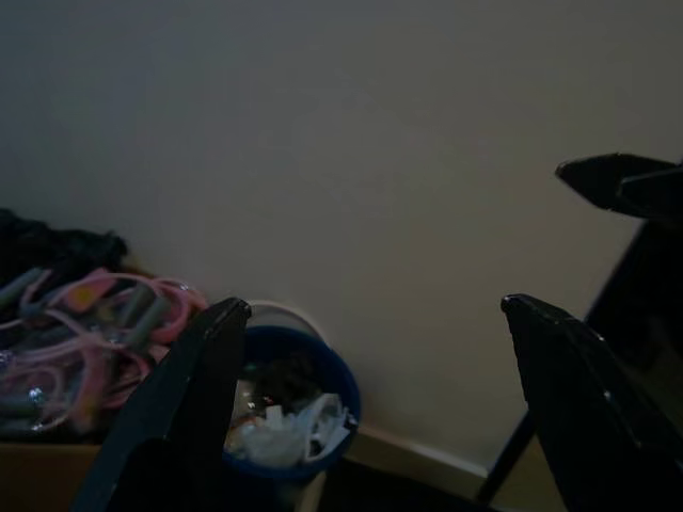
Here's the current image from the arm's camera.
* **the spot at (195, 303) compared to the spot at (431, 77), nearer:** The spot at (431, 77).
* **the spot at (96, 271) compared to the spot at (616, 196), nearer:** The spot at (616, 196).
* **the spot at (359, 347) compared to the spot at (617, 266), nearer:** The spot at (617, 266).
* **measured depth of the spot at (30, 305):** 0.627 m.
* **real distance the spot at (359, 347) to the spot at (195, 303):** 0.301 m.
